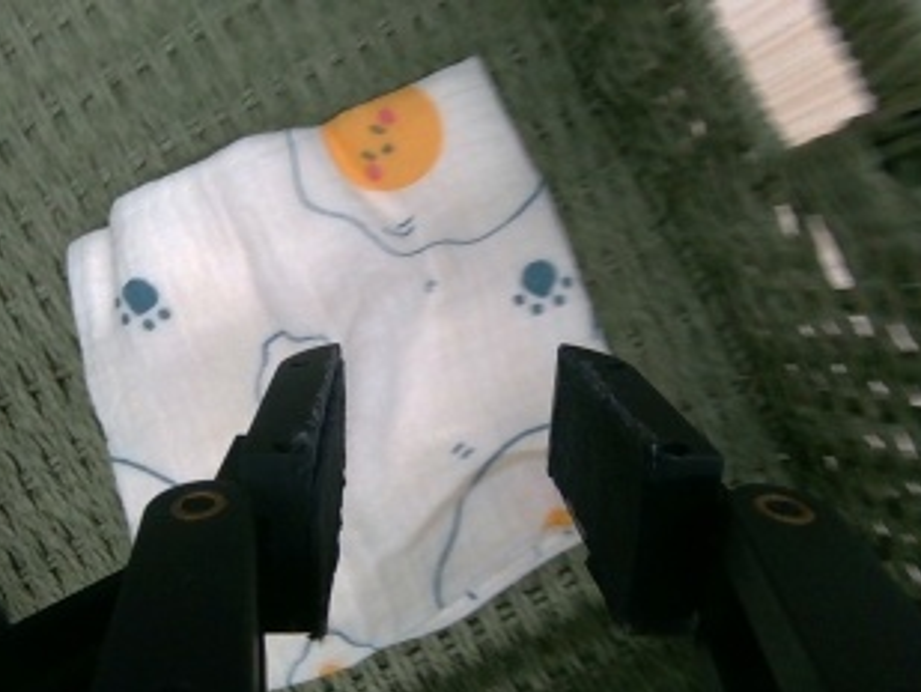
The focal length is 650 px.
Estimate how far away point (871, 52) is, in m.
0.094
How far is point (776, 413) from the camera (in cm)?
19.6
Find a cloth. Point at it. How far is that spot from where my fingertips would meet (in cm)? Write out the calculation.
Where the fingertips would meet: pixel (448, 401), depth ≈ 11.4 cm
Cloth: pixel (359, 231), depth ≈ 18.5 cm
Forward = object depth − fingertip depth = 18.5 − 11.4 = 7.1 cm
Right of the fingertips ≈ -1.9 cm
Down from the fingertips ≈ -4.4 cm
Total distance = √(forward² + right² + down²) = √(7.1² + (-1.9)² + (-4.4)²) = 8.6 cm
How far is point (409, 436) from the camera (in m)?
0.187
